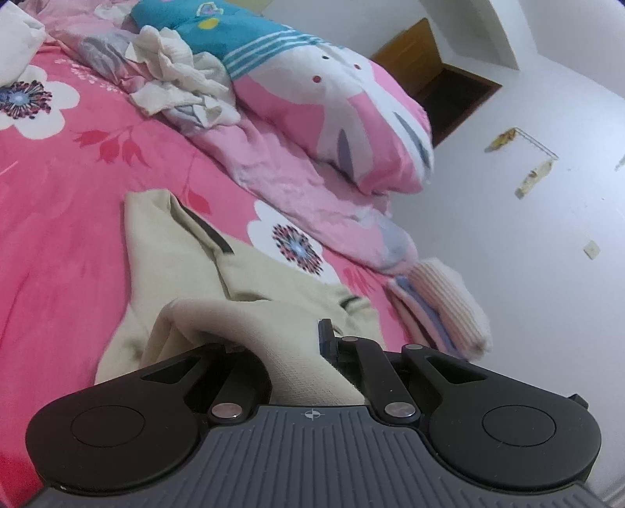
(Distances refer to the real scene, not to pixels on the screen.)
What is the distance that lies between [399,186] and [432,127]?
6.002 feet

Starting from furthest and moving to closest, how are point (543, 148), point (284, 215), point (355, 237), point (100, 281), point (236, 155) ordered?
point (543, 148) → point (355, 237) → point (284, 215) → point (236, 155) → point (100, 281)

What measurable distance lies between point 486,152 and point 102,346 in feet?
7.509

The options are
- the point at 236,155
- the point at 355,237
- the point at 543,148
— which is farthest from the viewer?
the point at 543,148

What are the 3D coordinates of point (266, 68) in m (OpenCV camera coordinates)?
(-0.119, -0.472, 0.618)

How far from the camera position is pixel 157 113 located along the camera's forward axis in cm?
50.5

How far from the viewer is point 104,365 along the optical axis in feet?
0.548

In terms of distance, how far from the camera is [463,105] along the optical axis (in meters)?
2.060

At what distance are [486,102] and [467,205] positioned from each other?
1.022 metres

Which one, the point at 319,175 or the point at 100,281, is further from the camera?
the point at 319,175

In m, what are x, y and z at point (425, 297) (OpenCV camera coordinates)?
(0.293, 0.108, 0.728)

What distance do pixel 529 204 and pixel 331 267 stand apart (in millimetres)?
1564

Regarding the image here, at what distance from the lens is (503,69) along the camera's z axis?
5.966 ft

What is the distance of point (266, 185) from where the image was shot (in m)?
0.608

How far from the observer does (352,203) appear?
2.767ft

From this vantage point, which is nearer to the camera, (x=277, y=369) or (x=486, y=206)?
(x=277, y=369)

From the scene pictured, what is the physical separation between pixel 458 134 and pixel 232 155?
211.8 cm

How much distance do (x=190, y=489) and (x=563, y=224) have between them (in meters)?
1.938

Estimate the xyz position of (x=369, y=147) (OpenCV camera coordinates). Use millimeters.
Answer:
(149, -293, 735)

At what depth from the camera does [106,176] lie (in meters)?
0.305

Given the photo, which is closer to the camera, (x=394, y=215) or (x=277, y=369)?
(x=277, y=369)

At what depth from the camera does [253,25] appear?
583 mm

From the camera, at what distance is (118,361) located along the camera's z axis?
177mm
